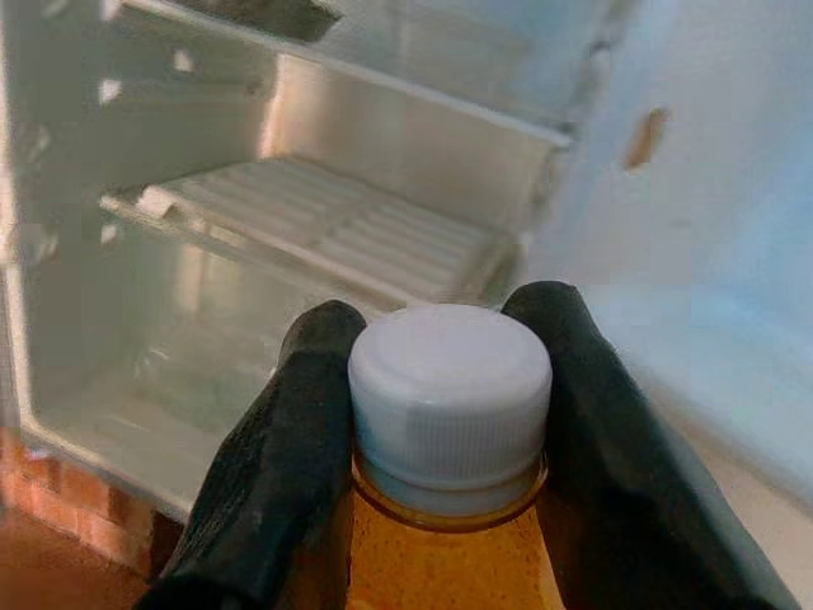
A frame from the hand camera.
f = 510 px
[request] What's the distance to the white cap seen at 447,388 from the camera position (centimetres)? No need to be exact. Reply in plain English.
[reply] Measured from the camera, the white cap seen at 447,388 is 6 cm away.
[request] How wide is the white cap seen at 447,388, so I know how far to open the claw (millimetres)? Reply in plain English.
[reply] Width-wise, the white cap seen at 447,388 comes in at 26 mm.
